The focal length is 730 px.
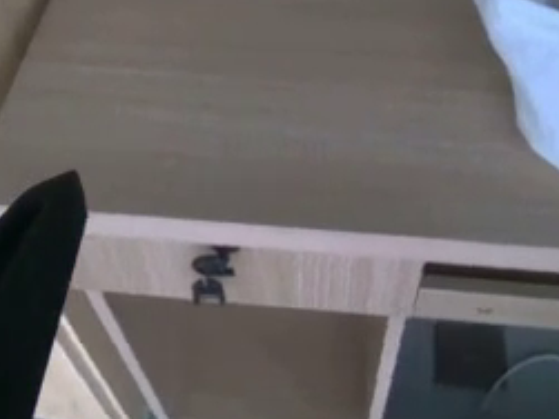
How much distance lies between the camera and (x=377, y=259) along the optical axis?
21.15 inches

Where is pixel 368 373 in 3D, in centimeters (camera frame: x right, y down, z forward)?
(12.1, 22.1, 97.9)

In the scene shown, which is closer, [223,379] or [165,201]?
[165,201]

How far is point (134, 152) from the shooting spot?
0.525m

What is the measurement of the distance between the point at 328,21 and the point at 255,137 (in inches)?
5.38

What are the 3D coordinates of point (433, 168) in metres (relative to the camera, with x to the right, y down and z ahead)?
(0.109, -0.028, 0.514)

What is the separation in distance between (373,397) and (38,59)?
1.678 ft

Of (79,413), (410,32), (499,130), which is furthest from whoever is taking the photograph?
(79,413)

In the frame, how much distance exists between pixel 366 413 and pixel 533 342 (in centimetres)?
38.5

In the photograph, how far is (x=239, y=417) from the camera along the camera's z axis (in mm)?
1025

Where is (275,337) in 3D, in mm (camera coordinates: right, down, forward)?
(-5, 192, 1085)

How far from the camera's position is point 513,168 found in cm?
51.3

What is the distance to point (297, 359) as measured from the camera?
3.497ft

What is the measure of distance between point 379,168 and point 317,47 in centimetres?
12.9

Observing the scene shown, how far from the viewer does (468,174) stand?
1.676ft

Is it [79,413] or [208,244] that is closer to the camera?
[208,244]

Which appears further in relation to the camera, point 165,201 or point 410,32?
point 410,32

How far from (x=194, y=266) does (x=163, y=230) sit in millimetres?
47

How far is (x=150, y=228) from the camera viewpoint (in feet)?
1.642

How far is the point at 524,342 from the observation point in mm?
1206

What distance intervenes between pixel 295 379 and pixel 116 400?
0.250m

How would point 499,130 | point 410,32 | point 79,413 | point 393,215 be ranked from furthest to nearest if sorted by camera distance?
point 79,413 → point 410,32 → point 499,130 → point 393,215

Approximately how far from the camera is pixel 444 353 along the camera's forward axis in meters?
1.193
